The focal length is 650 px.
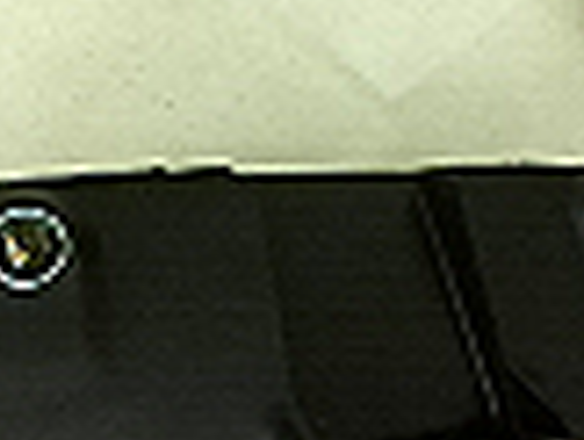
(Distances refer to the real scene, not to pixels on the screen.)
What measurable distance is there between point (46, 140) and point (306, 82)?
349 millimetres

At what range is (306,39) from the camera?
0.922 metres

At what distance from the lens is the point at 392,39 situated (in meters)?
0.976

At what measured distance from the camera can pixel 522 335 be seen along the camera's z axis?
550mm

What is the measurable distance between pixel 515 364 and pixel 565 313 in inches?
3.11

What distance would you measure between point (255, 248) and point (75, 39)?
1.508ft

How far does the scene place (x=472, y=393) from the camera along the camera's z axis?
55.6cm

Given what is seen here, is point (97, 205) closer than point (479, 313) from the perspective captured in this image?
Yes

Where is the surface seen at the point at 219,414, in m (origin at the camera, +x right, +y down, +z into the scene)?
(-0.049, 0.133, 0.440)

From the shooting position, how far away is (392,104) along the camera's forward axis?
0.951 meters

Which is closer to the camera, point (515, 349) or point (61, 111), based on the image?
point (515, 349)

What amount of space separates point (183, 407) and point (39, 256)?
0.139 meters

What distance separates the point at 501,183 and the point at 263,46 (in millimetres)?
425

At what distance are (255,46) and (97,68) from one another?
0.695 feet

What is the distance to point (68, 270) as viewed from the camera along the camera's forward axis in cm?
44.5

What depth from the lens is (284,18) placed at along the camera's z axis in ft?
3.010

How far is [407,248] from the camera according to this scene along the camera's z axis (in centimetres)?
59.0

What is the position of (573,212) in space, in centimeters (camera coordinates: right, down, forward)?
(26.9, -0.7, 62.2)

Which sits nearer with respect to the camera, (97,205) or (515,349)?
(97,205)

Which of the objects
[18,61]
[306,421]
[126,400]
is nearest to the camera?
[126,400]

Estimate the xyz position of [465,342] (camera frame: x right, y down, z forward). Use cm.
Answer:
(15.3, 10.9, 57.3)

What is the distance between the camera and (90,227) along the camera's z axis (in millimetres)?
458

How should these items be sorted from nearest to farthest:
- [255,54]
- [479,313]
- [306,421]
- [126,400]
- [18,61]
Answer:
[126,400] < [306,421] < [479,313] < [18,61] < [255,54]
